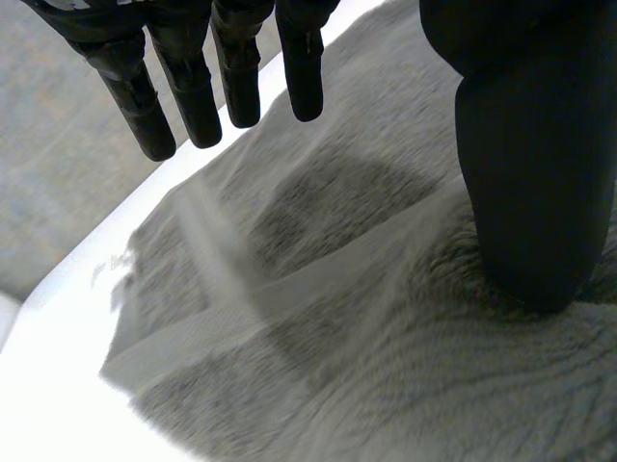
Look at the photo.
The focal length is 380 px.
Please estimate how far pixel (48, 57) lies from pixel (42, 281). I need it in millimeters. 314 millimeters
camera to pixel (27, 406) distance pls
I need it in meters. 0.301 meters
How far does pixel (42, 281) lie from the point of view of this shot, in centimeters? 55.7 centimeters
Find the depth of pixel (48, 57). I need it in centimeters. 48.5 centimeters
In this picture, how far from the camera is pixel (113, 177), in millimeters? 564 millimeters
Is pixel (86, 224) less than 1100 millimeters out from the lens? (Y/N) Y
